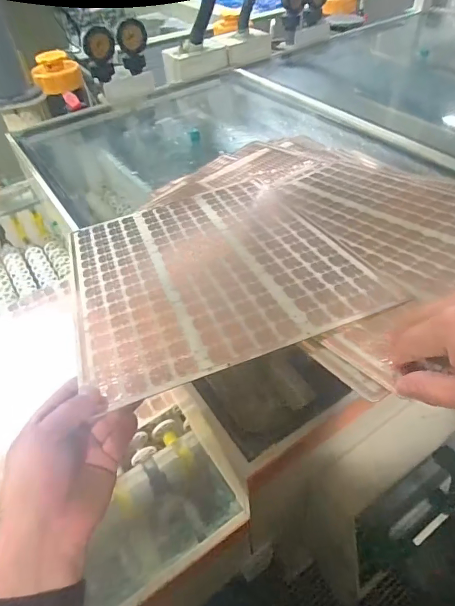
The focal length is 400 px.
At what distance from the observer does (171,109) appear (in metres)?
1.076

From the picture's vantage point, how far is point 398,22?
1411 mm

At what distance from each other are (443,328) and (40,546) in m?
0.321

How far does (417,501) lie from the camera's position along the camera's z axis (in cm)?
70.8

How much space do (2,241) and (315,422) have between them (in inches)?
32.89

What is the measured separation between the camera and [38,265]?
2.907ft

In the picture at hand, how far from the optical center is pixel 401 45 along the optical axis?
4.748 feet

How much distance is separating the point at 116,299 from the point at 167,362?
13.6 centimetres

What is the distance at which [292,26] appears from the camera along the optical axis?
3.892 feet

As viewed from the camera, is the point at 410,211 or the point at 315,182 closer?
the point at 410,211

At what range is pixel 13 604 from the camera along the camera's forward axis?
27.2cm

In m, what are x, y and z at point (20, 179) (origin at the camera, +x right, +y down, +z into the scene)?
(-0.536, -0.318, 1.040)

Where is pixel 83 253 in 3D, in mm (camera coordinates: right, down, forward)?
(-207, -71, 577)

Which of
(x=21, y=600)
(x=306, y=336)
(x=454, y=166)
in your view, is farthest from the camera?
(x=454, y=166)

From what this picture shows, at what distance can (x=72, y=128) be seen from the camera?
0.940m

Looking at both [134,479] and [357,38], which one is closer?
[134,479]

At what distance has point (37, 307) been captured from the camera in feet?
2.586

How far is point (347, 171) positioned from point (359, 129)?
0.239 metres

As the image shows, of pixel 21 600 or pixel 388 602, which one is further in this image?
pixel 388 602

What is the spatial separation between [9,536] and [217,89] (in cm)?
111.3

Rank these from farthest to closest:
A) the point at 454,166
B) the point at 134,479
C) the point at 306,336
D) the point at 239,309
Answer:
1. the point at 454,166
2. the point at 134,479
3. the point at 239,309
4. the point at 306,336

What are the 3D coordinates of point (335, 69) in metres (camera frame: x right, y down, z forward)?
(0.293, -0.631, 1.088)

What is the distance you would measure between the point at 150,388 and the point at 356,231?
32.8 centimetres
